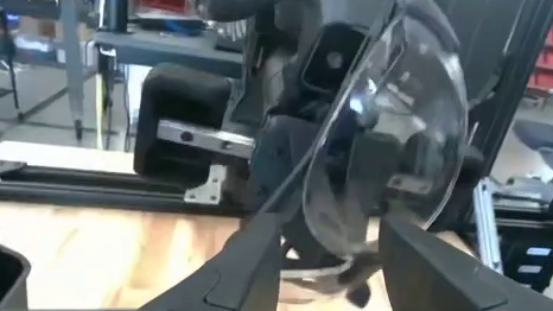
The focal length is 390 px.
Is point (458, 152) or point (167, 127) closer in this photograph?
point (458, 152)

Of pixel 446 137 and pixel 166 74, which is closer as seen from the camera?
pixel 446 137

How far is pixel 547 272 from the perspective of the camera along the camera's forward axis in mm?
664

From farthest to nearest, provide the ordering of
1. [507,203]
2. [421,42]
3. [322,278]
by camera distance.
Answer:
[507,203] → [322,278] → [421,42]

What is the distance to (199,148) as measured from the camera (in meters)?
0.202

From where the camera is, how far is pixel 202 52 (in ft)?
3.071

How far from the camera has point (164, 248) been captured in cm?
49.0

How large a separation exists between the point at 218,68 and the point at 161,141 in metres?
0.771

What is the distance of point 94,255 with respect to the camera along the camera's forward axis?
1.518 ft

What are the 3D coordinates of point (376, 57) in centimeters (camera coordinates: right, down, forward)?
(3.2, -3.1, 12.0)

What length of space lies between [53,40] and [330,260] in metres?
3.073

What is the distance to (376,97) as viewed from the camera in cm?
12.2

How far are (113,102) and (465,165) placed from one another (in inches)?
42.86

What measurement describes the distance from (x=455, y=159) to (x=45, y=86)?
11.722 feet

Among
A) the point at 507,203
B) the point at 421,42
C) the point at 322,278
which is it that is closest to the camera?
the point at 421,42

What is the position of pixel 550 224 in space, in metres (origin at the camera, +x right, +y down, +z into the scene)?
(0.488, 0.124, 0.653)

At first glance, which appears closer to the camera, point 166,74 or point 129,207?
point 166,74

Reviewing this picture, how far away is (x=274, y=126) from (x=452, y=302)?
0.412ft

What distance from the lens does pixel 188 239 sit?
1.687 ft

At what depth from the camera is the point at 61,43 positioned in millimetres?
2666

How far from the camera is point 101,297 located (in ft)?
1.336

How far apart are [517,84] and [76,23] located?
2717 millimetres

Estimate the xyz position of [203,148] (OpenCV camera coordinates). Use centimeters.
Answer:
(-3.8, -0.3, 20.2)
